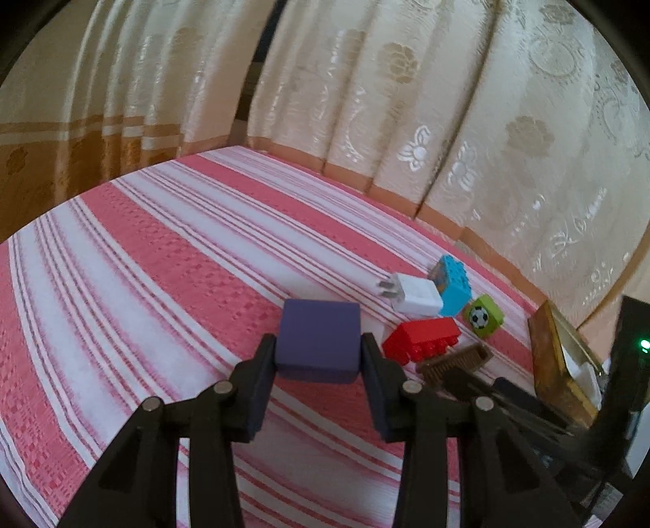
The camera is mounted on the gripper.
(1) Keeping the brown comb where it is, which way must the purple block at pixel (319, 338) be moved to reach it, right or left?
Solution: right
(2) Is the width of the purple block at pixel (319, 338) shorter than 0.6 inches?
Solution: no
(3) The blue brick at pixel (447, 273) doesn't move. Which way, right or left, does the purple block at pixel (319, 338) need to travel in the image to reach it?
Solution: right
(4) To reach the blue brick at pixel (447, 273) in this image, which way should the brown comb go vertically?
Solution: up
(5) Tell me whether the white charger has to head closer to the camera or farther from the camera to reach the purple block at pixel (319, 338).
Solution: closer
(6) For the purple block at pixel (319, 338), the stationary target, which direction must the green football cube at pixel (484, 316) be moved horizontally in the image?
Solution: left
